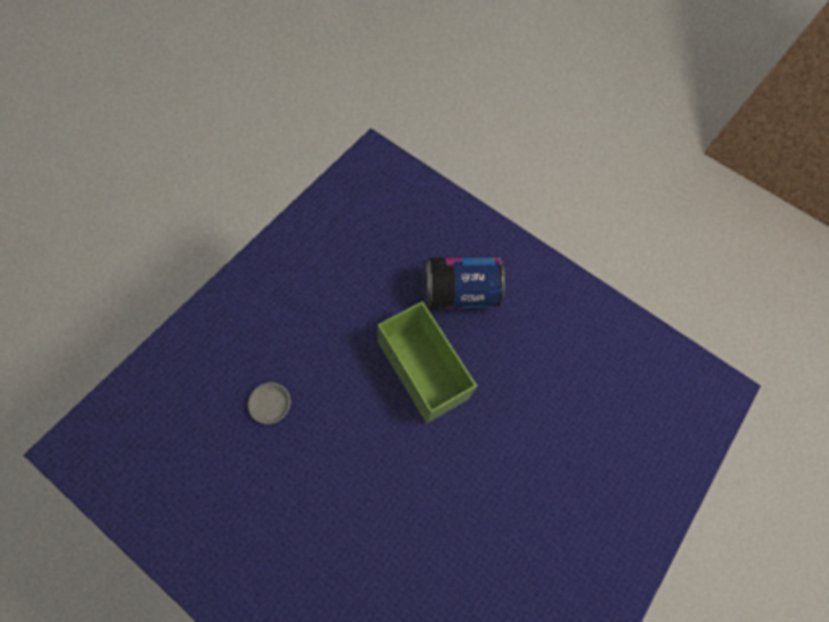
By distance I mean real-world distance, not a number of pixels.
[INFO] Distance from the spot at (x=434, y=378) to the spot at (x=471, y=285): 14.0 cm
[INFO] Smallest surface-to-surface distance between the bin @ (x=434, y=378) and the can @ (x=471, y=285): 1.2 cm
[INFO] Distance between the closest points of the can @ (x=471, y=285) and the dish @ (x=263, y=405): 22.6 cm
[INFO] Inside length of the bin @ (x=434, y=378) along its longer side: 13.2 cm
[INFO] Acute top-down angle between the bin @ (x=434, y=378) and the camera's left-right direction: 59°
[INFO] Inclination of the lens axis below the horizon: 66°
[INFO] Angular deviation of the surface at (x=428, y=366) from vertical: 90°
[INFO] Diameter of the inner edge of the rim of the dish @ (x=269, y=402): 5.2 cm
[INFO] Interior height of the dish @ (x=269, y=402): 1.1 cm
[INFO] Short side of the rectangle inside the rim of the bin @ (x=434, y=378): 6.5 cm
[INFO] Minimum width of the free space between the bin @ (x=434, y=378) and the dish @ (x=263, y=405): 14.4 cm
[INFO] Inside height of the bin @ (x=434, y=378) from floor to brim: 6.5 cm
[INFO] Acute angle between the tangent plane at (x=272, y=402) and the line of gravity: 90°
